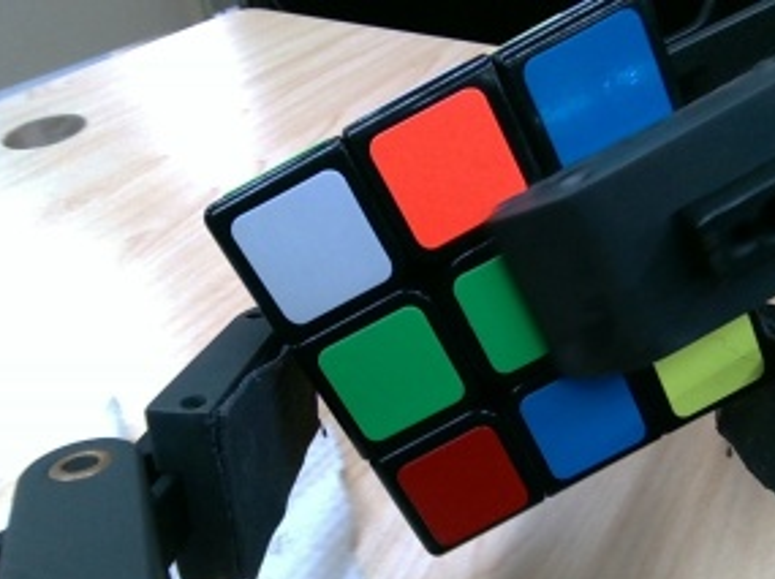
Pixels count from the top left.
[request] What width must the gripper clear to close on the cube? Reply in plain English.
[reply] In reality, the cube is 1.6 cm wide.
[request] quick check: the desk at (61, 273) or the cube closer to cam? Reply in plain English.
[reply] Of the desk and the cube, the lower depth value goes to the cube.
